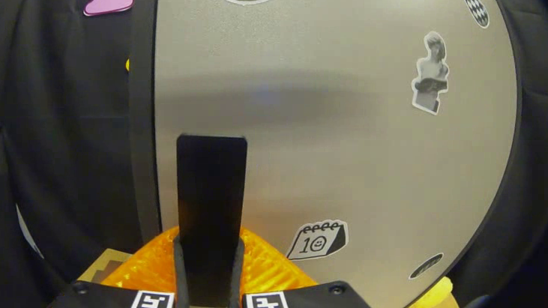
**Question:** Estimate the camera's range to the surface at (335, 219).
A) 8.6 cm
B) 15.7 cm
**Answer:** B)

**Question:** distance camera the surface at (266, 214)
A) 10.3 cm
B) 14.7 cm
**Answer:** B)

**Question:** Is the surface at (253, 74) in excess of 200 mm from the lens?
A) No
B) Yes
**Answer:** A)

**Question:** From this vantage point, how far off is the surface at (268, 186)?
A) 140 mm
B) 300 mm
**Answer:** A)

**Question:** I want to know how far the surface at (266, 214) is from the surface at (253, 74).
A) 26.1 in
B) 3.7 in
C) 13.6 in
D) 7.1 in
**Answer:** B)

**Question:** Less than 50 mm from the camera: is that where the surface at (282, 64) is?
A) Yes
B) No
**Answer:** B)

